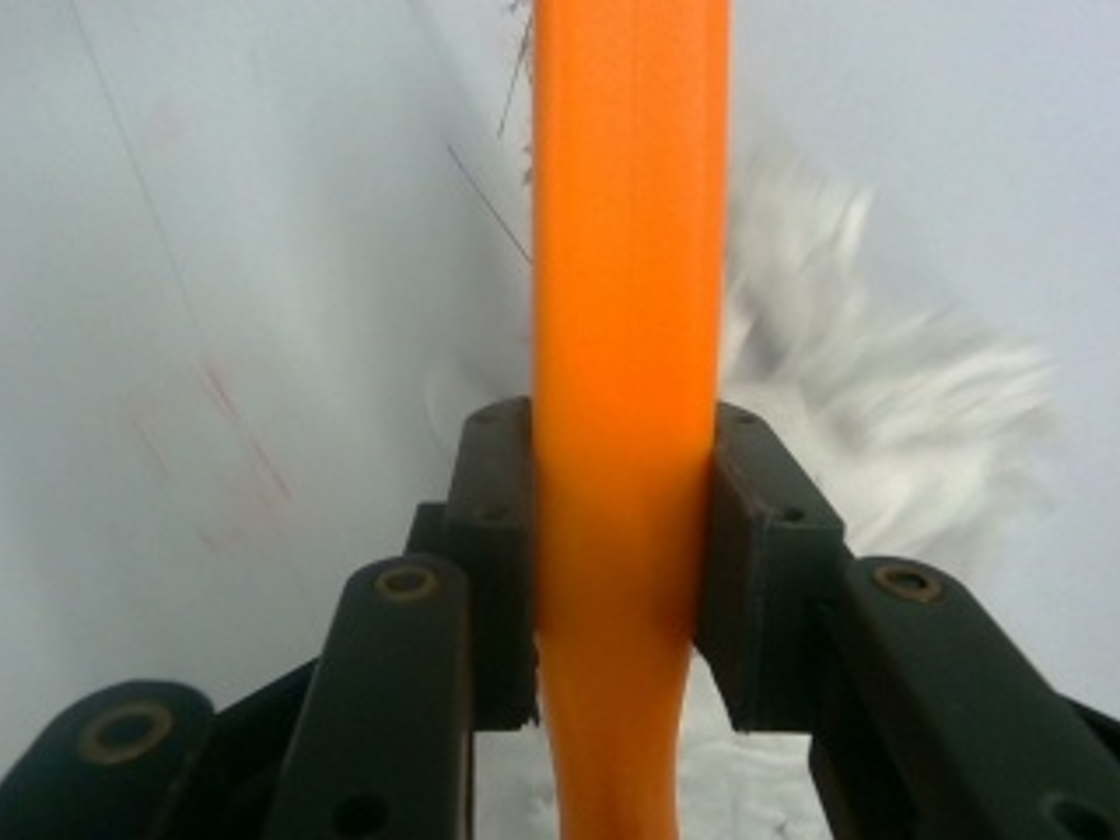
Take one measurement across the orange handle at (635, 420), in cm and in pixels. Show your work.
Real span ≈ 2.1 cm
Edge pixels: (537, 420), (712, 420)
Span in pixels = 712 - 537 = 175 px
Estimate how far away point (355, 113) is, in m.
0.21
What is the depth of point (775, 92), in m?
0.22
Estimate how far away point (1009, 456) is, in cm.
19.2
